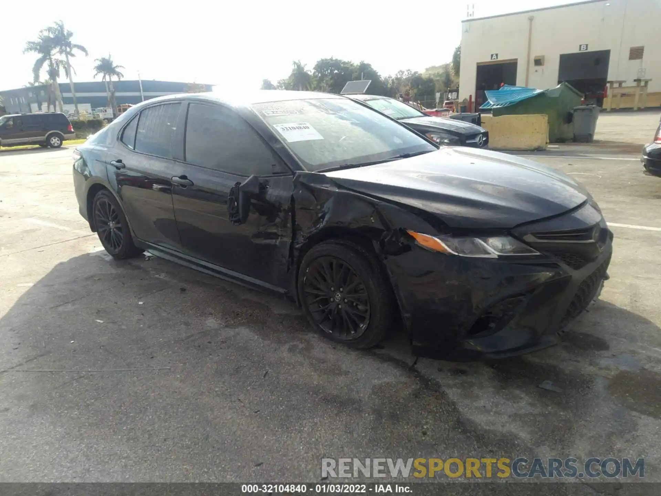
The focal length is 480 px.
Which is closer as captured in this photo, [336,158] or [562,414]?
[562,414]

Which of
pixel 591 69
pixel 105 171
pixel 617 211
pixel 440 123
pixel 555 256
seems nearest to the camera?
pixel 555 256

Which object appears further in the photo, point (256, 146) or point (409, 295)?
point (256, 146)

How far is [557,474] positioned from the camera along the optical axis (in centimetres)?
205

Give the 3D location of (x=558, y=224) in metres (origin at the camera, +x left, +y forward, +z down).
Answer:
(-1.20, 2.54, -0.12)

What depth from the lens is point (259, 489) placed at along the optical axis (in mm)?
2070

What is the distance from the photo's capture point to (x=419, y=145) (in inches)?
153

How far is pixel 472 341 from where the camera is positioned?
2.51m

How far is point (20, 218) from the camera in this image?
24.2 ft

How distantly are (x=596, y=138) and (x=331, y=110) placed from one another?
14744 millimetres

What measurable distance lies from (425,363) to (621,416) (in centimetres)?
103

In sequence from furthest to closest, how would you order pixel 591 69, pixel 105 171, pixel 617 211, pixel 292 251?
1. pixel 591 69
2. pixel 617 211
3. pixel 105 171
4. pixel 292 251

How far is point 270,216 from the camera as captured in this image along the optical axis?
126 inches

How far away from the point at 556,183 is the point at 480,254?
39.8 inches

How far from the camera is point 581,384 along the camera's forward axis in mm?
2625

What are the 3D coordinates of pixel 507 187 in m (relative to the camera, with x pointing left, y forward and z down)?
(-1.03, 2.79, -0.35)

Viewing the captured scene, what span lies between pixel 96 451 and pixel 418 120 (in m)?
9.30

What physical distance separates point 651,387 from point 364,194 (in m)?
1.85

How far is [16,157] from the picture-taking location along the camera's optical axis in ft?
62.8

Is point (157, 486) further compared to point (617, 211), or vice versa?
point (617, 211)

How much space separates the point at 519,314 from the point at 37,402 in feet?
8.86

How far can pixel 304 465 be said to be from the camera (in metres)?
2.18

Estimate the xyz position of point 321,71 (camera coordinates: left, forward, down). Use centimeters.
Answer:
(144, 7312, -2676)
